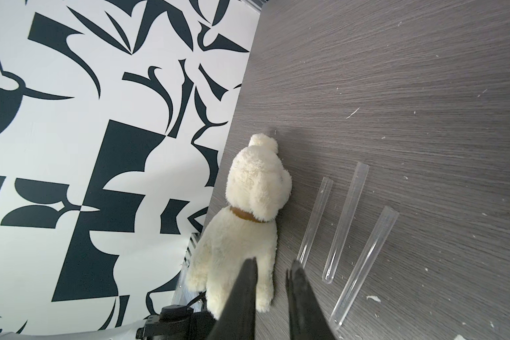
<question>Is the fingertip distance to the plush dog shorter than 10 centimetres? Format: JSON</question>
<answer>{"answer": false}</answer>
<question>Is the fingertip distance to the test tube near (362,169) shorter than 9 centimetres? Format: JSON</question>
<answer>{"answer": false}</answer>
